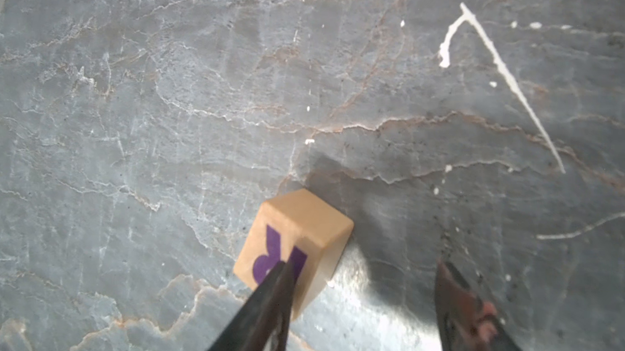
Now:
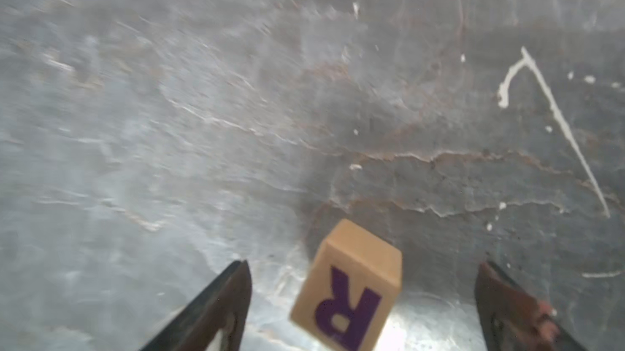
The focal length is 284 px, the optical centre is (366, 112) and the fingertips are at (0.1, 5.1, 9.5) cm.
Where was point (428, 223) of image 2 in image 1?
[377, 191]
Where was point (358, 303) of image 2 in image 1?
[288, 260]
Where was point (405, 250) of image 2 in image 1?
[357, 218]
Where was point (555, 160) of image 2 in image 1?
[501, 116]
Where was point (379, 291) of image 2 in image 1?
[305, 249]
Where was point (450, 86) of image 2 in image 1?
[391, 53]
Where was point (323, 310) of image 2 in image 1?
[259, 265]
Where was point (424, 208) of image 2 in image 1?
[373, 176]
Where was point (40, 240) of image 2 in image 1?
[81, 222]
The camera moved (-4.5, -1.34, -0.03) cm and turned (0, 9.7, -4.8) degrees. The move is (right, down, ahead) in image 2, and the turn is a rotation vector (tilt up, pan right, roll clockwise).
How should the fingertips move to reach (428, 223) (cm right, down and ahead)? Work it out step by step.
Match in image 1: (377, 191)
Lens distortion: small
With the camera's turn undone = (377, 191) rotated by (0, -9.7, 4.8) degrees = (322, 190)
Shift in x = 322 - 428 = -106 px
Pixels from centre = 322 - 366 = -44 px
Depth = (focal length · move right - pixels from centre · move ahead) / shift = (284 · (-4.5) - (-44) · (-0.03)) / (-106) = (-1278 - 1.32) / (-106) = -1279.32 / (-106) = 12.1 cm
Right of the camera ≈ 2.6 cm
Down from the camera ≈ 4.4 cm
Offset = (right, down, depth) - fingertips = (2.6, 4.4, 12.1) - (0.1, 5.1, 9.5) = (2.5, -0.7, 2.6) cm
Is that point where the fingertips would close? no
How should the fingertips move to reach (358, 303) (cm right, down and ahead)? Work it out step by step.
Match in image 1: (288, 260)
Lens distortion: small
With the camera's turn undone = (288, 260) rotated by (0, -9.7, 4.8) degrees = (220, 261)
Shift in x = 220 - 358 = -138 px
Pixels from centre = 220 - 366 = -146 px
Depth = (focal length · move right - pixels from centre · move ahead) / shift = (284 · (-4.5) - (-146) · (-0.03)) / (-138) = (-1278 - 4.38) / (-138) = -1282.38 / (-138) = 9.3 cm
Right of the camera ≈ -0.3 cm
Down from the camera ≈ 5.8 cm
Offset = (right, down, depth) - fingertips = (-0.3, 5.8, 9.3) - (0.1, 5.1, 9.5) = (-0.4, 0.7, -0.2) cm
Is that point where the fingertips would close? yes
